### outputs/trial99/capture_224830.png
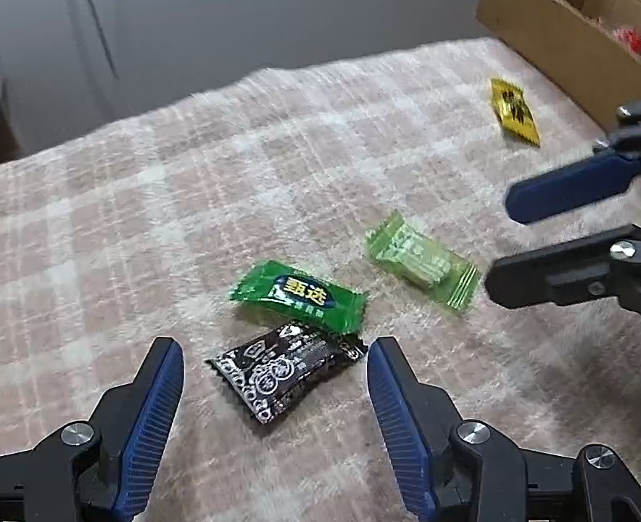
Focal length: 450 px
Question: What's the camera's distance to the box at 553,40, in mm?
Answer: 249

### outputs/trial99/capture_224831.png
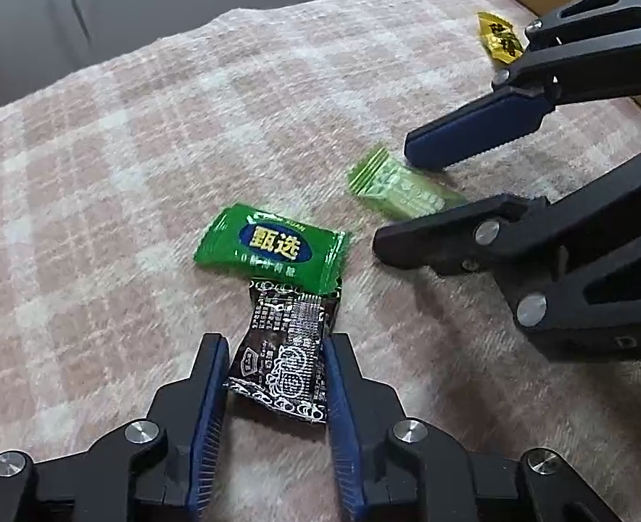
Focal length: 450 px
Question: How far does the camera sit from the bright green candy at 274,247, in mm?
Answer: 133

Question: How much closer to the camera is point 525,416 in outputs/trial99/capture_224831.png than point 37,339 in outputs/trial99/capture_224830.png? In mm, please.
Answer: 24

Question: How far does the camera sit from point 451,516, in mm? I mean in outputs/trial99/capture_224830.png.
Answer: 67

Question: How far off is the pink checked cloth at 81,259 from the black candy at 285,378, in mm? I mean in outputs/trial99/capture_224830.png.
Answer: 98

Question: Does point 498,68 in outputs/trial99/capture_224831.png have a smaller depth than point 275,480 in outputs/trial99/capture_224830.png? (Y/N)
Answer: N

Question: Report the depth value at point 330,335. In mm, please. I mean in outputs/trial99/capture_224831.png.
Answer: 121

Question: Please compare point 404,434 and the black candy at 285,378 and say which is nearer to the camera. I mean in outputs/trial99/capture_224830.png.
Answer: point 404,434

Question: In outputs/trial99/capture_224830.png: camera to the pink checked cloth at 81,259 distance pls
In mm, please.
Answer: 164

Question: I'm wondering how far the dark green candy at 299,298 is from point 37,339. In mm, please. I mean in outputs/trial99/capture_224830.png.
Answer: 100

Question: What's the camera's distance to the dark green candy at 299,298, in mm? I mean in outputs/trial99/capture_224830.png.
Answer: 153

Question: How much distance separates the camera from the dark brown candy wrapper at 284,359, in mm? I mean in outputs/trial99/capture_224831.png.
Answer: 118

